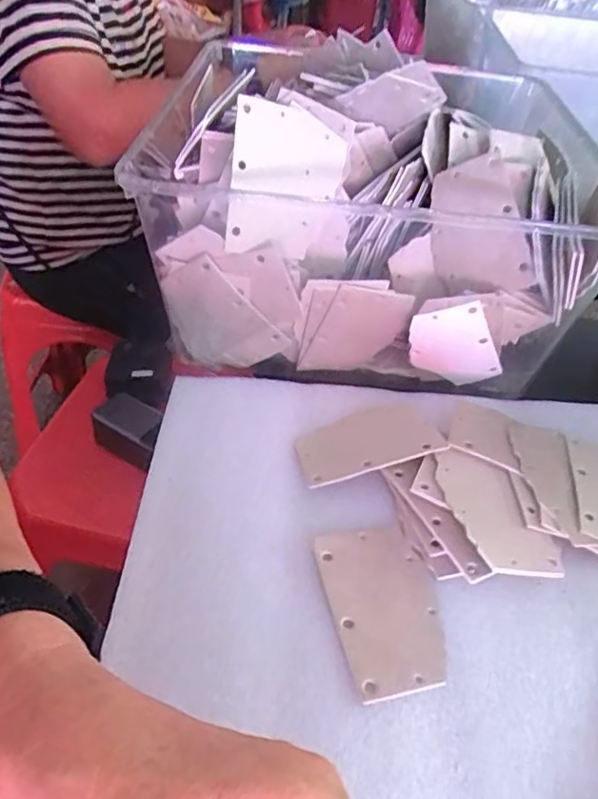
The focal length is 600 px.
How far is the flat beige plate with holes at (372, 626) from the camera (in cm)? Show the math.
Endpoints: (360, 529), (407, 695)
True span: about 8.6 cm
Span in pixels = sqrt((407 - 360)^2 + (695 - 529)^2) = 173 px
Distance from the camera = focal length * true span / span in pixels = 600 * 8.6 / 173 = 29.8 cm
